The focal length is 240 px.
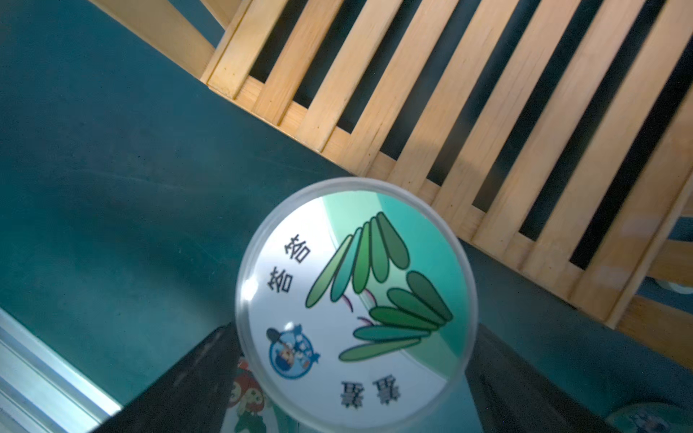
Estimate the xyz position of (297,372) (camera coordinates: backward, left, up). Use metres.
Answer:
(-0.081, 0.016, -0.052)

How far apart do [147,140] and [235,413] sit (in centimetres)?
18.0

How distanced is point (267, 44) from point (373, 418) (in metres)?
0.19

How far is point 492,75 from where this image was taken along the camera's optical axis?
0.16 meters

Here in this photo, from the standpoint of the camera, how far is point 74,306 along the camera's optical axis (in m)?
0.18

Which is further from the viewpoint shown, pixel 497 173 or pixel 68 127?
pixel 68 127

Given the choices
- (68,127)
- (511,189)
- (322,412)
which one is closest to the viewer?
(322,412)

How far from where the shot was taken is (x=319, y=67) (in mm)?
162

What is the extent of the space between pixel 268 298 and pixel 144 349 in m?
0.17

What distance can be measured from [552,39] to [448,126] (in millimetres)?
79

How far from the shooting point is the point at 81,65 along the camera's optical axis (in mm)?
185

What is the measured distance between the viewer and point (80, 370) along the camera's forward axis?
18.1 cm

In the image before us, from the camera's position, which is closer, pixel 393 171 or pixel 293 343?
pixel 293 343

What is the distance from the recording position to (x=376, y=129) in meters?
0.15

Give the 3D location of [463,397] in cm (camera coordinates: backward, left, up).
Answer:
(-16.4, -7.9, -12.3)

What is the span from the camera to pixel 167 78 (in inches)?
7.11

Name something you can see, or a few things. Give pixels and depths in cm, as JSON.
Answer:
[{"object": "green-leaf lid", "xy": [356, 285], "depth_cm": 8.1}]

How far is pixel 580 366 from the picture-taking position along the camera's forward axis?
160 millimetres
